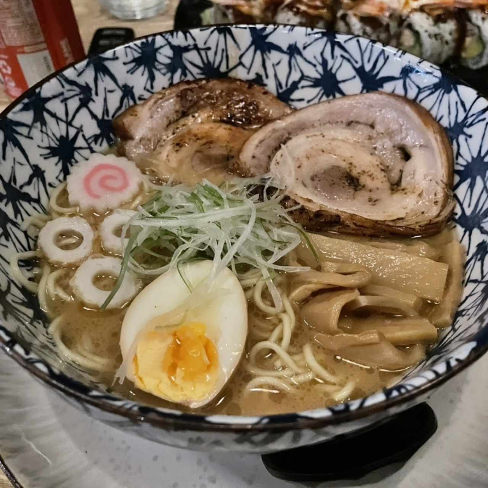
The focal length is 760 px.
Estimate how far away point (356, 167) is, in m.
0.355
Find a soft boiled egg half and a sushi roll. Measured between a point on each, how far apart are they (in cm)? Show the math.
Soft boiled egg half: at (185, 334), depth ≈ 28.8 cm
Sushi roll: at (431, 36), depth ≈ 40.0 cm
Difference in the image plane ≈ 18.8 cm
Depth difference = 40.0 - 28.8 = 11.2 cm
Straight-line distance = √(difference in the image plane² + depth difference²) = √(18.8² + 11.2²) = 21.9 cm
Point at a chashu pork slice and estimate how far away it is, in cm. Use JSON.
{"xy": [358, 165], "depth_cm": 35.6}
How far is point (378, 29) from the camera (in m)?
0.403
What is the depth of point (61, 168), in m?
0.361
